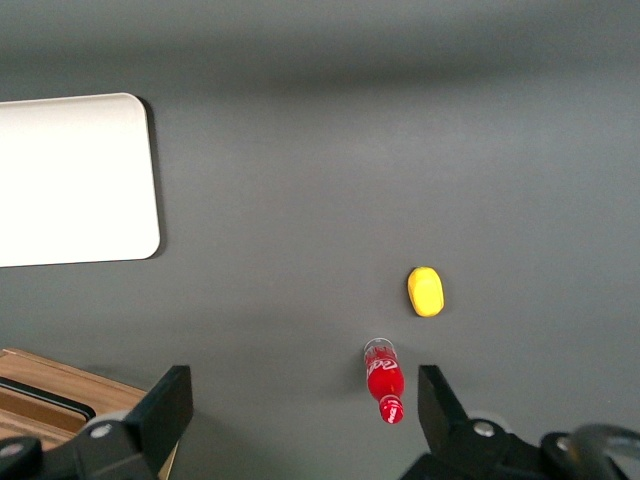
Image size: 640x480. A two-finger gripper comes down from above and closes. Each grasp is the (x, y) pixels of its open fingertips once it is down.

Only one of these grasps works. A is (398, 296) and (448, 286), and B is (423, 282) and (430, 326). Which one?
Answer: A

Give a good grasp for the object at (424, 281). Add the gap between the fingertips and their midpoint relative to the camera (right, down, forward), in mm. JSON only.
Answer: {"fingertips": [[401, 293], [444, 284]], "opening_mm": 70, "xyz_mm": [158, 79, 621]}

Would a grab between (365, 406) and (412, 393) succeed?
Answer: Yes

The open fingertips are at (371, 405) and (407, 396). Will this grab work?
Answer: Yes

